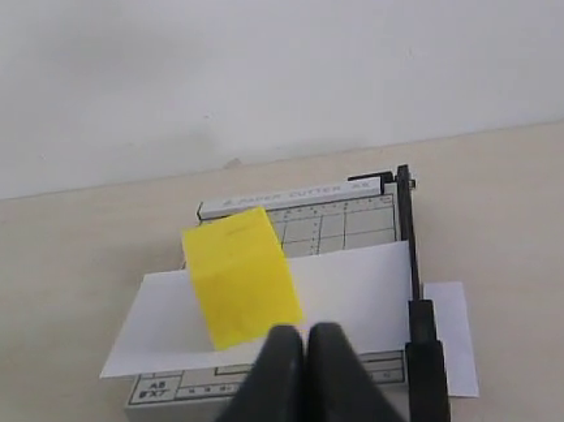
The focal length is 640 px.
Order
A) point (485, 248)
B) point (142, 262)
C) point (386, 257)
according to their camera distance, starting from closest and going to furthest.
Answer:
point (386, 257), point (485, 248), point (142, 262)

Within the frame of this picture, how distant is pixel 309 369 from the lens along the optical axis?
0.099 meters

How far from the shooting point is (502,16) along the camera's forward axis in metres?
0.583

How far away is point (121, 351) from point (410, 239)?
22.1cm

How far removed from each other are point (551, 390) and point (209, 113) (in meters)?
0.439

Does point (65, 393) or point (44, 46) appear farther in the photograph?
point (44, 46)

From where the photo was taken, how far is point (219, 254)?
416 millimetres

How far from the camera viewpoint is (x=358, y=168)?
0.657 meters

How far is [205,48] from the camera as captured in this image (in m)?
0.642

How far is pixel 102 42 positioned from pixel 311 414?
2.031 feet

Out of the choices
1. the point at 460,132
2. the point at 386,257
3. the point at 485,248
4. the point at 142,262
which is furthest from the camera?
the point at 460,132

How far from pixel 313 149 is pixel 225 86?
11.5 centimetres

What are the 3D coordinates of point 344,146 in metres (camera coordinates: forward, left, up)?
(0.688, -0.067, 0.070)

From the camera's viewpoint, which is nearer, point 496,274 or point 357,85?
point 496,274

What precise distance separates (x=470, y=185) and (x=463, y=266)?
11.5 centimetres

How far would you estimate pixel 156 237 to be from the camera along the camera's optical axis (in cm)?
64.4

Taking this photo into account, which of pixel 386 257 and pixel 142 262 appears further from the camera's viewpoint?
pixel 142 262

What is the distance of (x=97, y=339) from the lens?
1.760 ft

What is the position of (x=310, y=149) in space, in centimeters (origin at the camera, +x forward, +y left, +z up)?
(69.6, -3.1, 6.8)

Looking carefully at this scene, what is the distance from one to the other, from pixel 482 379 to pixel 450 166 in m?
0.265

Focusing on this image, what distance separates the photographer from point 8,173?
0.770 metres

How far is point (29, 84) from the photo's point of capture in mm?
693

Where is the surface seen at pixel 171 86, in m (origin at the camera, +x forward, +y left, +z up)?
(0.672, 0.115, 0.130)
